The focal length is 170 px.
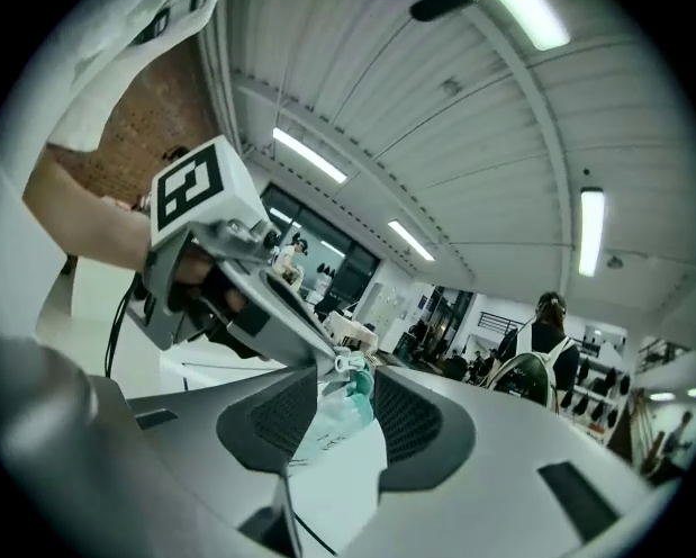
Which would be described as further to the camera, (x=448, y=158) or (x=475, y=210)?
(x=475, y=210)

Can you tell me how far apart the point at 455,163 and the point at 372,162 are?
104.0 centimetres

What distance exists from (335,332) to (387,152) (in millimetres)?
2677

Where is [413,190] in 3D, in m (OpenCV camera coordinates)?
(0.912, -1.241, 2.144)

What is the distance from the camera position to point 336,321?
9.311 ft

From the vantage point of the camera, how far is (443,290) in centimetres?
435.7

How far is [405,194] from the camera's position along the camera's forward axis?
7.389 feet

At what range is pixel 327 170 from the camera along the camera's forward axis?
6.884 ft

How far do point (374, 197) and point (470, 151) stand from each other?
1729mm

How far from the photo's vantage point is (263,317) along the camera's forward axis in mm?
103

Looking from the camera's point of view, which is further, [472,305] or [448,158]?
[472,305]

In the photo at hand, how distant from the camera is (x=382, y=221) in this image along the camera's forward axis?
336.5cm

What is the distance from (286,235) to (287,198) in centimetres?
88.7

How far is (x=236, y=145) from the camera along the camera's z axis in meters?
2.24

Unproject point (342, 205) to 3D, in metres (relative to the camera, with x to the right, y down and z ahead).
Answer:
(-0.126, -1.640, 3.604)

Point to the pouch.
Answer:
(325, 440)

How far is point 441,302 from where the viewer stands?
4.38 meters

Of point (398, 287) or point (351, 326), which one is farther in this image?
point (398, 287)
